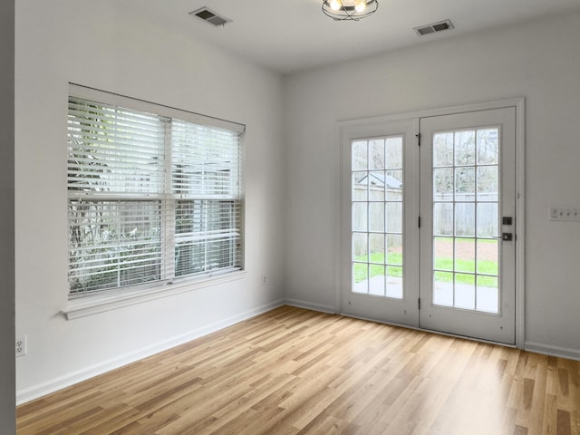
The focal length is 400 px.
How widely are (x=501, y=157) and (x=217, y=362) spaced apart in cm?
304

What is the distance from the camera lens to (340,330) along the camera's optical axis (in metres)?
4.03

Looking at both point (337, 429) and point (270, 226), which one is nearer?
point (337, 429)

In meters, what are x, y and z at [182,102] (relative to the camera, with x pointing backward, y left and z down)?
(-3.67, 0.98, -1.05)

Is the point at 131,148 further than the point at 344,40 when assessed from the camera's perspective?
No

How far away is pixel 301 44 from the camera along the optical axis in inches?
158

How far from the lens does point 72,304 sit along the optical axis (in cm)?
289

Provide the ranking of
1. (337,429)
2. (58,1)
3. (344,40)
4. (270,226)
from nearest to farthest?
(337,429) → (58,1) → (344,40) → (270,226)

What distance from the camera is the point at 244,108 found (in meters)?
4.38

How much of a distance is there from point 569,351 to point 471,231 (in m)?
1.24

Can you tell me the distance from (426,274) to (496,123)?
1.55 m

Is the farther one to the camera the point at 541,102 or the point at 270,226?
the point at 270,226

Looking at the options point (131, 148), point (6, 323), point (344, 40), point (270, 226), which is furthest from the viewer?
point (270, 226)

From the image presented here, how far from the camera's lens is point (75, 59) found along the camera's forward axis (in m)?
2.88

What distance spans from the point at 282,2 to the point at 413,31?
4.28 ft

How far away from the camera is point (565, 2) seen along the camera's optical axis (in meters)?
3.14

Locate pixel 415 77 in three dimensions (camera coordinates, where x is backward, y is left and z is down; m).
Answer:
(-4.03, -1.26, -1.41)

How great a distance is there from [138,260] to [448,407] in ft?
8.42

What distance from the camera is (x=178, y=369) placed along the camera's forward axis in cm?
309

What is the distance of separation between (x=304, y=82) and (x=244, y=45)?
3.32ft

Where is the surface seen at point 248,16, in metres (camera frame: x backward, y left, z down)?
(-3.40, 0.35, -1.70)

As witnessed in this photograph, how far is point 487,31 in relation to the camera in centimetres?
364

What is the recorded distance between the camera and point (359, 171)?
4.41m
